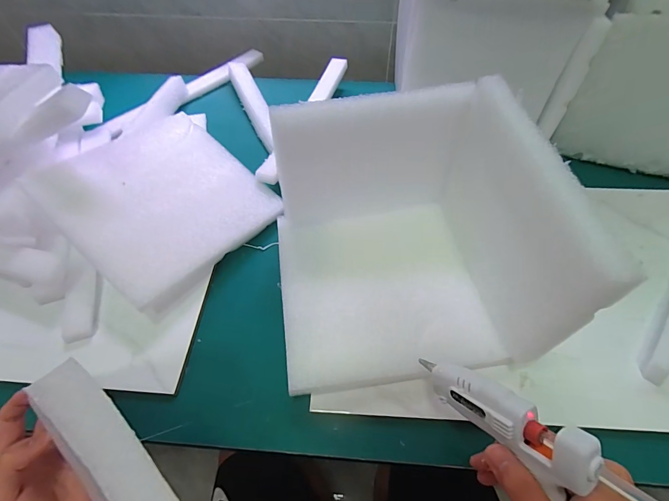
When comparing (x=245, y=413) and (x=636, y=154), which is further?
(x=636, y=154)

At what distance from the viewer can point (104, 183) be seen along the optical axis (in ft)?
1.321

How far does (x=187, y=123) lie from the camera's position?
1.625 ft

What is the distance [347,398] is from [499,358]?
0.146 metres

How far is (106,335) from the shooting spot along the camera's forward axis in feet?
1.245

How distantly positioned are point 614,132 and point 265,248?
19.68 inches

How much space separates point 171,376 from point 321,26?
0.689 m

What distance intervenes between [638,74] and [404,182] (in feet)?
1.127

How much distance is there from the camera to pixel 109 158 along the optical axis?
1.386 ft

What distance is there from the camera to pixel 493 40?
0.456 m

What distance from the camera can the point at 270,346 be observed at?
0.393 m

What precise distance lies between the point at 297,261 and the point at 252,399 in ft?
0.482

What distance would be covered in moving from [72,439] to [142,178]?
33.5 centimetres

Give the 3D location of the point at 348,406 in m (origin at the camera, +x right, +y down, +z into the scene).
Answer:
(0.013, 0.146, 0.341)

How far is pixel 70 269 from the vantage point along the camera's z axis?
0.398 meters

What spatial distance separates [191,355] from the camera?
0.370 meters

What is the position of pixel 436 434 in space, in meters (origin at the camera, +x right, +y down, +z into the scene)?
(0.090, 0.162, 0.320)

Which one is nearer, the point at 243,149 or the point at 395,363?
the point at 395,363

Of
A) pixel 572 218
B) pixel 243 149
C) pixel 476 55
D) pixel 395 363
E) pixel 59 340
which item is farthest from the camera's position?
pixel 243 149

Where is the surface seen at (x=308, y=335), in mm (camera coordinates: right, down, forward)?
(-25, 81, 347)

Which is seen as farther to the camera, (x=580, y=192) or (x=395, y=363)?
(x=395, y=363)

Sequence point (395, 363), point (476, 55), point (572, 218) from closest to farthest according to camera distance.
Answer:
1. point (572, 218)
2. point (395, 363)
3. point (476, 55)

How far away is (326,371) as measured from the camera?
1.075 feet
